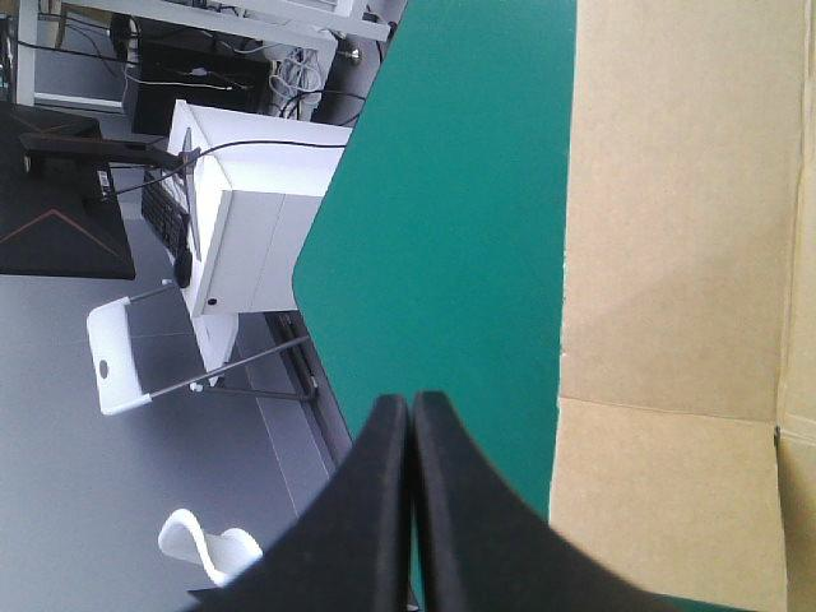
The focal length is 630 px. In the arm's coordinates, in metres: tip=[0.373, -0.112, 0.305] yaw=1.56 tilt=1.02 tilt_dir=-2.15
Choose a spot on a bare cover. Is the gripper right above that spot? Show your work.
Bare cover: at (690, 204)
Where the gripper would land: right of the picture
Offset right in the picture ≈ -0.058 m
Offset up in the picture ≈ 0.081 m
Picture right, in the arm's axes = (cos(yaw), sin(yaw)) = (cos(1.56), sin(1.56)) = (0.011, 1.000)
Picture up, in the arm's axes = (-sin(yaw), cos(yaw)) = (-1.000, 0.011)
Move = offset right × picture right + offset up × picture up = -0.058 × (0.011, 1.000) + 0.081 × (-1.000, 0.011) = (-0.082, -0.057) m
New position = tip + move = (0.373, -0.112) + (-0.082, -0.057) = (0.291, -0.169) m
Length of the move = √((-0.082)² + (-0.057)²) = 0.100 m
Lined up (within 0.02 m)? 0.100 ≥ 0.02, so no
